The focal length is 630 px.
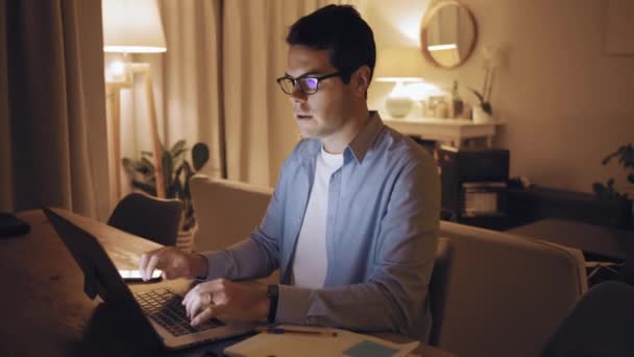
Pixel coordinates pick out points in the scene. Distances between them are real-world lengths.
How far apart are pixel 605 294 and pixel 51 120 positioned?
2.60 metres

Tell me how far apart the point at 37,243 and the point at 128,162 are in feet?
7.75

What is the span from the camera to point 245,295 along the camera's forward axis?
1.07 m

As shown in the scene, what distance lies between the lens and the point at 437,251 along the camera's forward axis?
4.32ft

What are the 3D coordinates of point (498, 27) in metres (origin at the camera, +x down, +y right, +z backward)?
(-1.16, 1.40, -4.86)

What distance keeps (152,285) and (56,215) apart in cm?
28

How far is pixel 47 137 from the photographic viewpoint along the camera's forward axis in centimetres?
294

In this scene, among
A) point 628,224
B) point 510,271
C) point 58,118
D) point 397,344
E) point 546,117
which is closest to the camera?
point 397,344

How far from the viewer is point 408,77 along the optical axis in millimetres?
5125

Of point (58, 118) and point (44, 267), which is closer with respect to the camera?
point (44, 267)

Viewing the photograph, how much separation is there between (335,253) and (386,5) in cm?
458

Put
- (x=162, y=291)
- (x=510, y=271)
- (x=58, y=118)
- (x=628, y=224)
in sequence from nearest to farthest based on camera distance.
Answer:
(x=162, y=291) → (x=510, y=271) → (x=58, y=118) → (x=628, y=224)

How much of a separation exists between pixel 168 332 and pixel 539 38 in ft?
13.9

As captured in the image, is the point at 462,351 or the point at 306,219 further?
the point at 462,351

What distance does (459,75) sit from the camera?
516 cm

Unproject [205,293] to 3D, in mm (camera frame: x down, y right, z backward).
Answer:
(195, -188, -1071)

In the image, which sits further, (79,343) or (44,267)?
(44,267)

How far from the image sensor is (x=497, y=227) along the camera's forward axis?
430 centimetres

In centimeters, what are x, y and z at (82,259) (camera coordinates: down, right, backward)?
(15, -44, -120)

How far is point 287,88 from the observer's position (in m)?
1.48

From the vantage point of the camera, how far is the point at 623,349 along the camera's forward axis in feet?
3.10

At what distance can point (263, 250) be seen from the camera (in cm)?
156

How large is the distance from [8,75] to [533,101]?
3.53 meters
